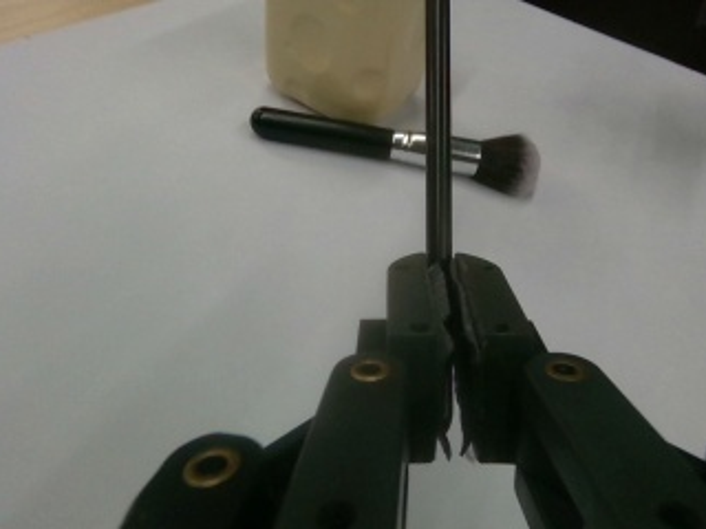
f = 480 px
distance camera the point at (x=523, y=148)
It's roughly 261 millimetres from the lens.
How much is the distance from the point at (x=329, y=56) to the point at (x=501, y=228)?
They're about 130 millimetres apart.
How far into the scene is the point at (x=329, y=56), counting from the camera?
Its depth is about 257 millimetres.
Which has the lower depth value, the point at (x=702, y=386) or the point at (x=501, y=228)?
The point at (x=702, y=386) is in front.
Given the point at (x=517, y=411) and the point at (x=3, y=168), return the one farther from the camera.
That would be the point at (x=3, y=168).
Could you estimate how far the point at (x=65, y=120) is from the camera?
Maybe 256 millimetres.
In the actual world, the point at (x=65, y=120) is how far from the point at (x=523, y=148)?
It comes to 242 millimetres.
